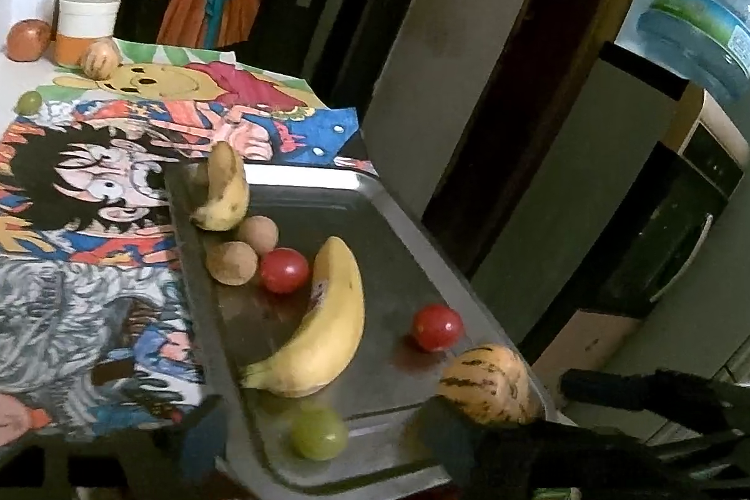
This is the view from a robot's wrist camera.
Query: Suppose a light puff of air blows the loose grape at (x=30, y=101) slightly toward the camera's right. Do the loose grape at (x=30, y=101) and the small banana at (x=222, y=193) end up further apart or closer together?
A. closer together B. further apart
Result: A. closer together
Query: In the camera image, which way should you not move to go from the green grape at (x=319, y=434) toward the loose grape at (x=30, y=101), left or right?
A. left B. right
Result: B. right
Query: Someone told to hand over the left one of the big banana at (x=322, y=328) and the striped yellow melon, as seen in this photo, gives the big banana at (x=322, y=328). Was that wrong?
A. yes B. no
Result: B. no
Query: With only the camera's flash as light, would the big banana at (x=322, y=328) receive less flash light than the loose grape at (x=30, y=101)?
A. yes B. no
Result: B. no
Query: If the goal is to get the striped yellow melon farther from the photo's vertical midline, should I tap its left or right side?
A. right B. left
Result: B. left
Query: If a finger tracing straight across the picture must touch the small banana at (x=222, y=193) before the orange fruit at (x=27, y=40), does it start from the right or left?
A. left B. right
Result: B. right
